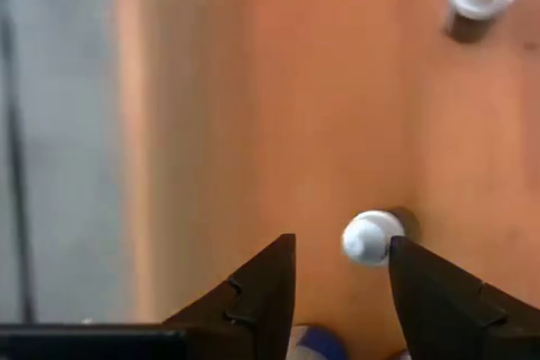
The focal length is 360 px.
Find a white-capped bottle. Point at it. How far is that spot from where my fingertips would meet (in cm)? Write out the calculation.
Where the fingertips would meet: at (349, 254), depth ≈ 11.0 cm
White-capped bottle: at (372, 237), depth ≈ 12.2 cm
Ahead = object depth - fingertip depth = 12.2 - 11.0 = 1.2 cm
Right of the fingertips ≈ 0.9 cm
Down from the fingertips ≈ -0.3 cm
Distance = √(ahead² + right² + down²) = √(1.2² + 0.9² + (-0.3)²) = 1.5 cm
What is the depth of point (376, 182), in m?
0.146
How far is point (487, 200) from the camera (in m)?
0.136
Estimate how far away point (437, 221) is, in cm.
14.1
